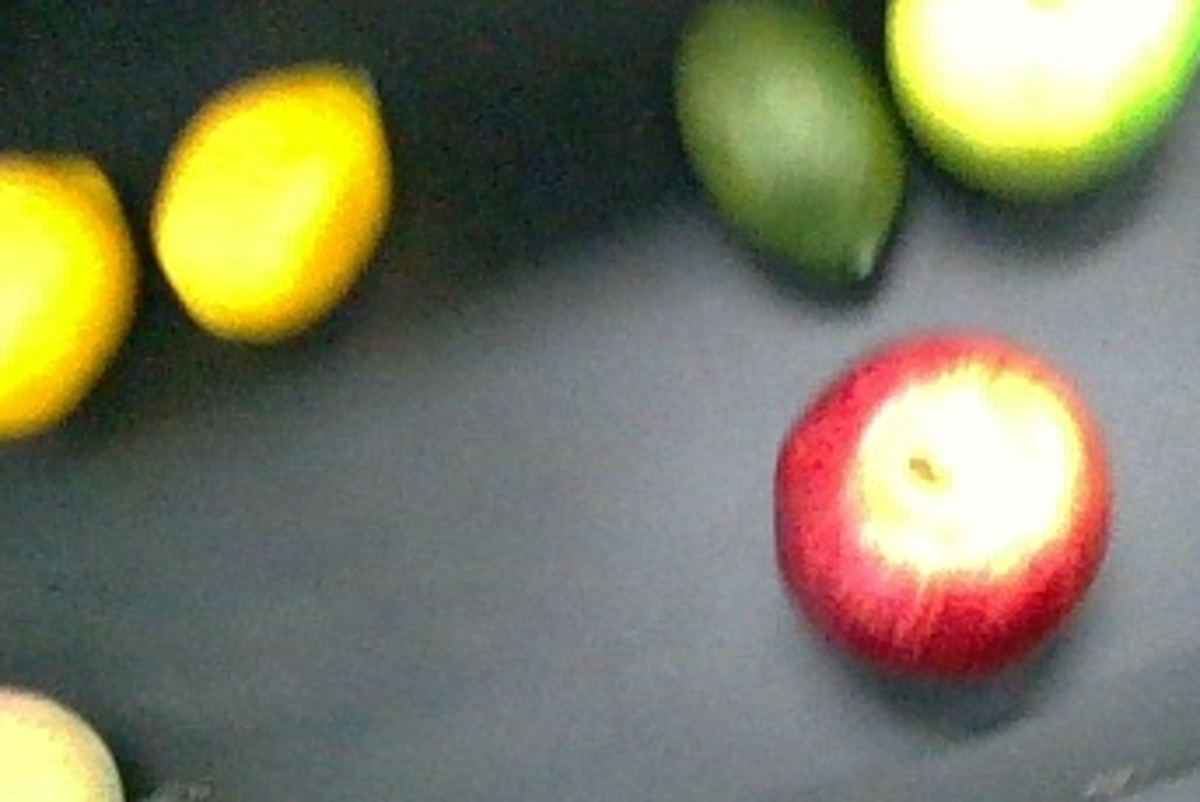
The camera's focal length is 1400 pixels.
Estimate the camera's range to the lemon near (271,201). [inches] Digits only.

15.5

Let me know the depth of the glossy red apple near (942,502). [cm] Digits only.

31.5

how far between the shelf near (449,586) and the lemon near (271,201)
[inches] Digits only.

4.7

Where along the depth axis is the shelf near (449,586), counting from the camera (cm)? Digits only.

39.3

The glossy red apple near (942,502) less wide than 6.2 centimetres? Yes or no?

no

